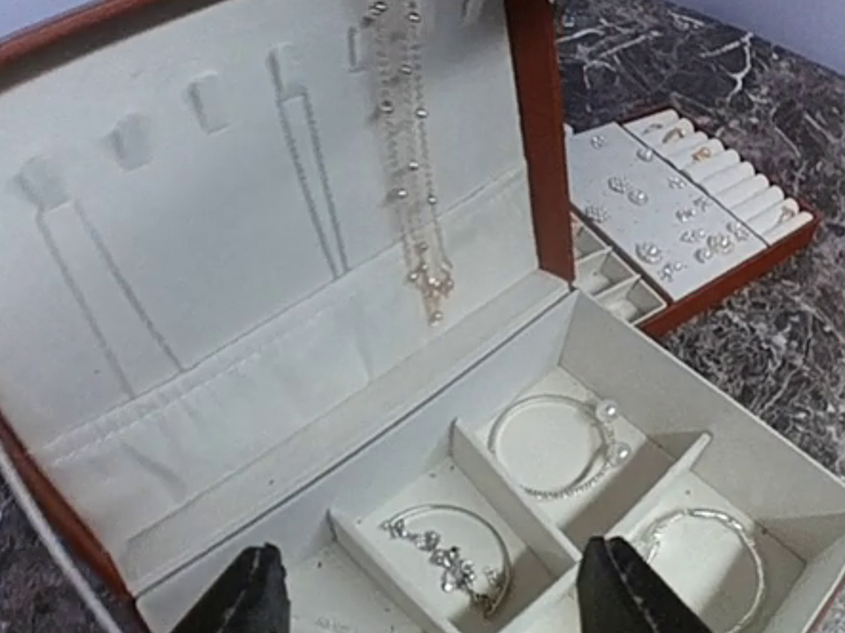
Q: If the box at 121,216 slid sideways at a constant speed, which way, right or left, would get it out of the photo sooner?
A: left
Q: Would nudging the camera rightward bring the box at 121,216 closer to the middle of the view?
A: no
